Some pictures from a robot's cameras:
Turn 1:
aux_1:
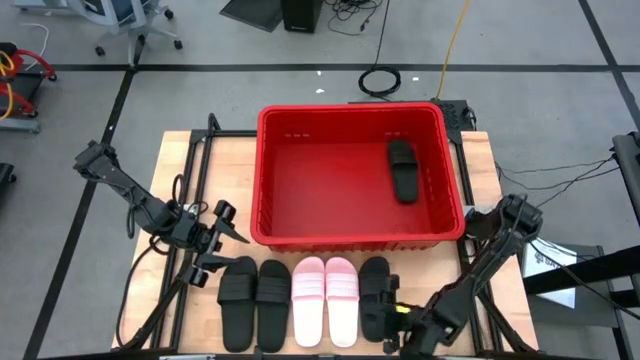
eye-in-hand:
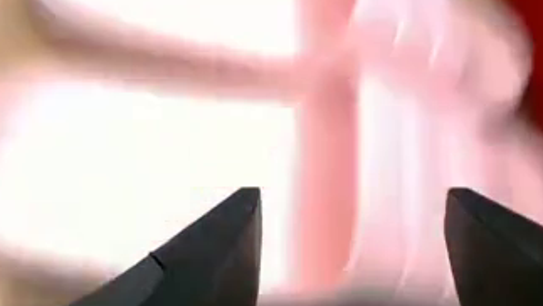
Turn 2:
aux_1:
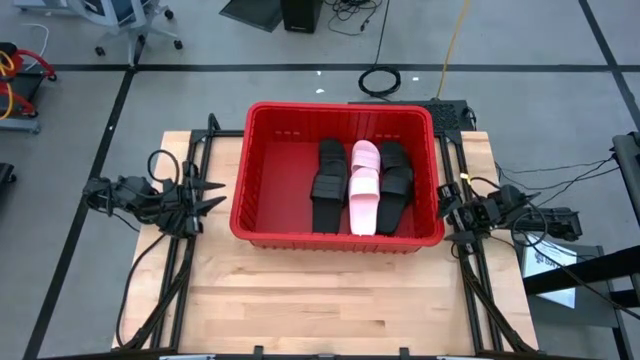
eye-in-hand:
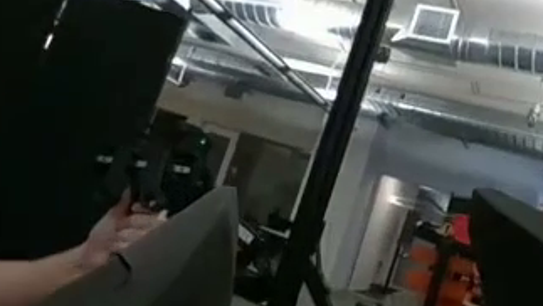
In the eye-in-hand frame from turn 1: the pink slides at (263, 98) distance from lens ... 25.6 cm
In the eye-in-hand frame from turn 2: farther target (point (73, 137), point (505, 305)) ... point (73, 137)
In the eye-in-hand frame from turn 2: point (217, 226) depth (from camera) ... 8.8 cm
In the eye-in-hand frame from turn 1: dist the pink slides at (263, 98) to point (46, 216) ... 10.5 cm
